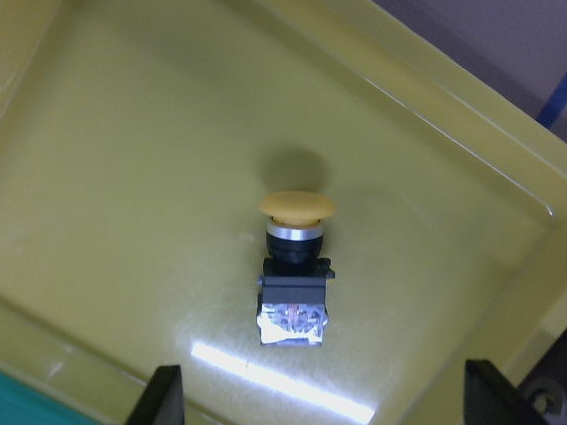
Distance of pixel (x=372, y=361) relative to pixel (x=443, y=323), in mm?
48 mm.
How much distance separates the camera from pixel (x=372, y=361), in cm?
27.6 cm.
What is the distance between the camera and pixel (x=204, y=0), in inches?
8.9 in.
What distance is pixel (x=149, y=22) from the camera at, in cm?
22.9 cm.
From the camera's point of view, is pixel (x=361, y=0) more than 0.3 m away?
No.
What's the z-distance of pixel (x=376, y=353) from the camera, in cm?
27.5 cm.
